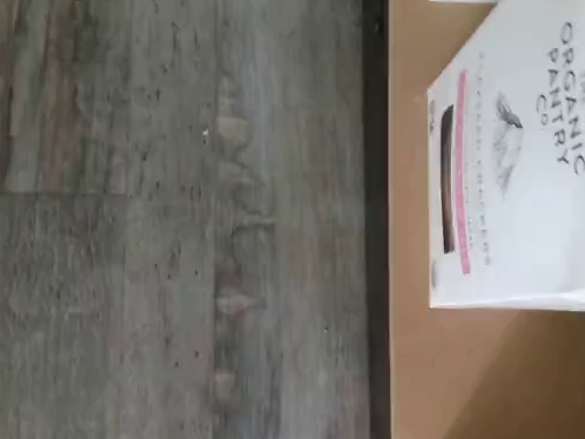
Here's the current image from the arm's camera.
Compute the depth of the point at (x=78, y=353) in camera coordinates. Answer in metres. 0.412
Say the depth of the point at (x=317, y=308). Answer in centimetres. 43.5
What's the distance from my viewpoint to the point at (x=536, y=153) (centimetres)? 24.3
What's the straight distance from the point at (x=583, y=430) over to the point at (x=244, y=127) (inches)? 10.1
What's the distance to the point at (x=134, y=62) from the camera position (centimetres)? 44.5
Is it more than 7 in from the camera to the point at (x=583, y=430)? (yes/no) Yes.
